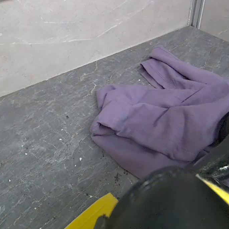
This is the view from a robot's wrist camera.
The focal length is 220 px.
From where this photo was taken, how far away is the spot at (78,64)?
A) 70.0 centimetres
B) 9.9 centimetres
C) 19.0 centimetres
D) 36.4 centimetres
A) 70.0 centimetres
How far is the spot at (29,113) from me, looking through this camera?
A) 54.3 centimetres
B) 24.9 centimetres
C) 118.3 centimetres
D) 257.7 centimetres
A) 54.3 centimetres
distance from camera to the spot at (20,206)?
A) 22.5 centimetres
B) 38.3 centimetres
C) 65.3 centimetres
B) 38.3 centimetres
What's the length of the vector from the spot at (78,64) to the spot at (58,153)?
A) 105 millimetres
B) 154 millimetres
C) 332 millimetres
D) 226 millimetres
C) 332 millimetres
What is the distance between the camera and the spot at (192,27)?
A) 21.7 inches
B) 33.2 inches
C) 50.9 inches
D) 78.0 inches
B) 33.2 inches
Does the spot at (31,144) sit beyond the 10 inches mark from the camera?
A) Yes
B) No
A) Yes
